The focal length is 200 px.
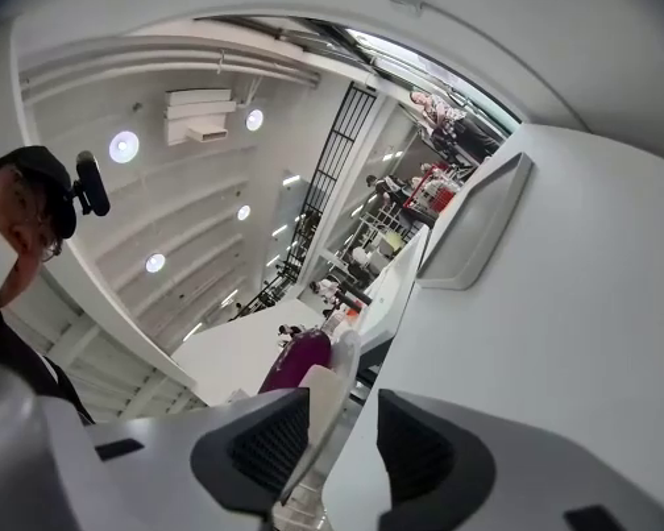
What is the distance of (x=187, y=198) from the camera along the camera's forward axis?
2.948 m

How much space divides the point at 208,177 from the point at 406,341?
398.6 centimetres

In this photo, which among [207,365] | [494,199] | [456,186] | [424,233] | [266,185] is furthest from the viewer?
[266,185]

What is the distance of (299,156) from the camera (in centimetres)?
394.8

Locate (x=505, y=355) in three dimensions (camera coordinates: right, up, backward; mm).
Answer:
(182, -89, -153)

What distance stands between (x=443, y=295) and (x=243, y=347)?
336.5 centimetres

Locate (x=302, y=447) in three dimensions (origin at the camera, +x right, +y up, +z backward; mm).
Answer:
(-18, -103, -87)

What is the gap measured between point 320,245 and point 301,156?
1991 mm

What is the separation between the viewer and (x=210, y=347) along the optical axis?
2788mm

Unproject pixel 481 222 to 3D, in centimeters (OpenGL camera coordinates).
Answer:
(32.0, 10.2, -36.7)

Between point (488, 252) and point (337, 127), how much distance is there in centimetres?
425.4

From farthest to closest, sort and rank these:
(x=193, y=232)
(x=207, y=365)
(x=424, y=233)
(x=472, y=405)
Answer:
(x=193, y=232), (x=207, y=365), (x=424, y=233), (x=472, y=405)

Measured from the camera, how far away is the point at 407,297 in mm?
545

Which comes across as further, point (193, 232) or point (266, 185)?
point (266, 185)

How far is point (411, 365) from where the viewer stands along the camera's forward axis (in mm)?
313

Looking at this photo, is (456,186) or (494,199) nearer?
(494,199)

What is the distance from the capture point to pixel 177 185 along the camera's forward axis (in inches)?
104.46

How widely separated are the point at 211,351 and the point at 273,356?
1.016 meters

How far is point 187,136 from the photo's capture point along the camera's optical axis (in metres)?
2.349

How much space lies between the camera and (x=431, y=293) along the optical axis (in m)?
0.435

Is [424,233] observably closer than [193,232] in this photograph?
Yes

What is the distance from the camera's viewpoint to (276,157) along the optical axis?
3843 millimetres

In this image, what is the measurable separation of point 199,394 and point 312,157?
4.623 meters
